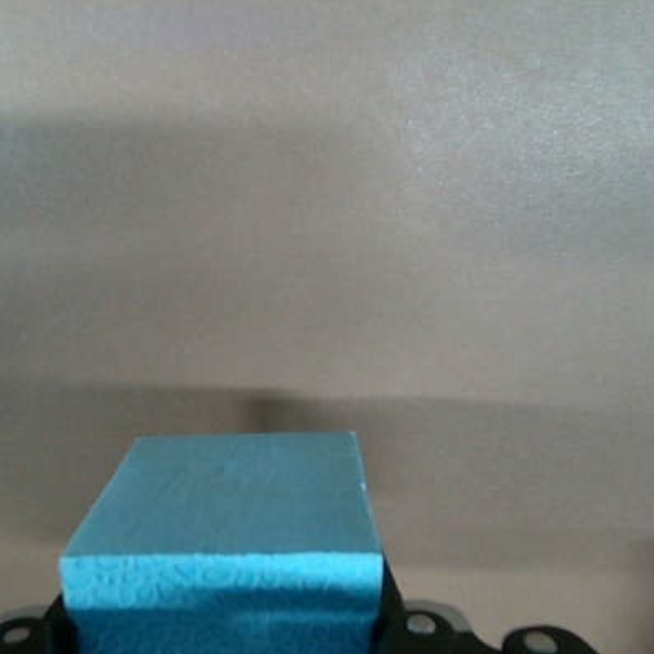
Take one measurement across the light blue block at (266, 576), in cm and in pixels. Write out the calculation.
True size: about 5.7 cm
Edge pixels: (61, 579), (381, 575)
Apparent size = sqrt((381 - 61)^2 + (579 - 575)^2) = 320 px
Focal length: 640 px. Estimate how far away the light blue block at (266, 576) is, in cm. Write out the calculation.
Distance = focal length * true size / apparent size = 640 * 5.7 / 320 = 11.4 cm
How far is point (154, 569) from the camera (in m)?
0.112
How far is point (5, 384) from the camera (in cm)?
21.5
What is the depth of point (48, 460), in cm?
22.2
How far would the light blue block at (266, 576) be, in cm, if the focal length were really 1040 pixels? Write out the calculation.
Distance = focal length * true size / apparent size = 1040 * 5.7 / 320 = 18.5 cm
